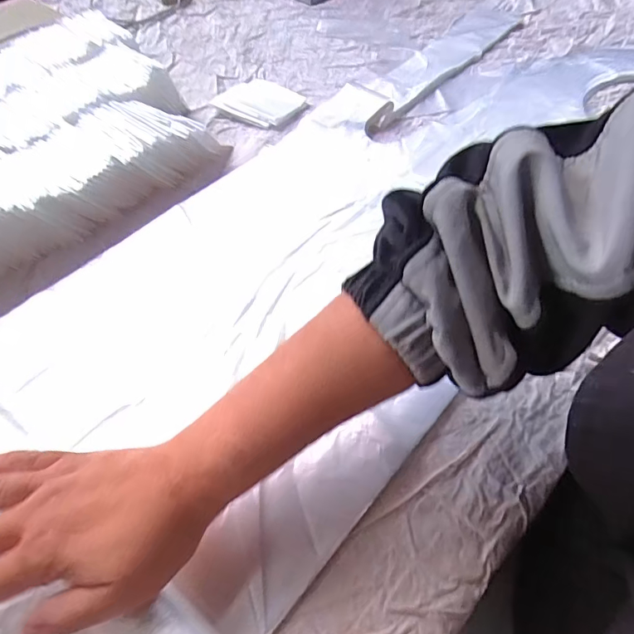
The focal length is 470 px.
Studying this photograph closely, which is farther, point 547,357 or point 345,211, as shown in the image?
point 345,211

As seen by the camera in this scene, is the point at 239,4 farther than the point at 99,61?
Yes

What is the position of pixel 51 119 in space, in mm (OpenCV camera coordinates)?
(-261, -193, 457)

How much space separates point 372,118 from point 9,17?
609mm

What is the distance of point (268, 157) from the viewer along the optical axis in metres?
0.496

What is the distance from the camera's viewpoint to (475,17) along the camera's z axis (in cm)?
67.2

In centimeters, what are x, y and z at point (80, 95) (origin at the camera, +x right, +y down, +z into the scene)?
(-24.4, -22.8, 47.8)

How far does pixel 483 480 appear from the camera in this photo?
306mm

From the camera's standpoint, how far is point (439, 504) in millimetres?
298

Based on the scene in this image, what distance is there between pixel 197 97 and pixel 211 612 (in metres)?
0.543

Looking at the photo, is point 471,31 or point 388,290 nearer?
point 388,290

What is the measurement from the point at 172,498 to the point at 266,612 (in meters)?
0.095

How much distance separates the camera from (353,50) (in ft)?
2.079

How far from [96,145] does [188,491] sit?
1.144 ft

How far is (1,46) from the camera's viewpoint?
0.543 metres

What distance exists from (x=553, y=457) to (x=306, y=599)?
0.609 feet

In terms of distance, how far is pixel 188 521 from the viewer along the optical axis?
229 mm

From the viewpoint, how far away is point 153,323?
1.231 feet

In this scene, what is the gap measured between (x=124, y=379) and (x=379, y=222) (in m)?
0.262

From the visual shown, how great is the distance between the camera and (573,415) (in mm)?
177

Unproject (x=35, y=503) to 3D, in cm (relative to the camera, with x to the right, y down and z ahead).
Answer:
(-14.4, 9.5, 23.7)

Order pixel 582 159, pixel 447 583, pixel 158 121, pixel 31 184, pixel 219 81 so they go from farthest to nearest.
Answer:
pixel 219 81
pixel 158 121
pixel 31 184
pixel 447 583
pixel 582 159

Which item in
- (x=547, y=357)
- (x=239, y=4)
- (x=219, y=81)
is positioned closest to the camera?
(x=547, y=357)
